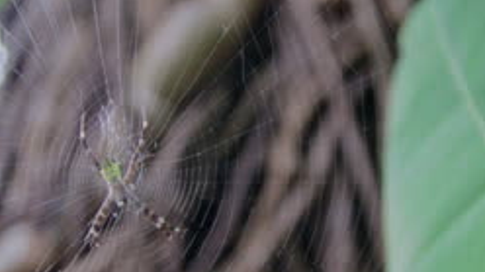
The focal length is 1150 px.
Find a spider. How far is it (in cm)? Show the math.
Position in the image: (120, 190)
Opposite edges: (85, 112), (167, 237)
Span in the image = sqrt((167 - 85)^2 + (237 - 112)^2) = 149 px
True span: about 3.7 cm
Depth = focal length * true span / span in the image = 1150 * 3.7 / 149 = 28.6 cm
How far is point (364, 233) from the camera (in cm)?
25.8
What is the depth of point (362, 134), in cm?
25.9
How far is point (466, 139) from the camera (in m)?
0.216
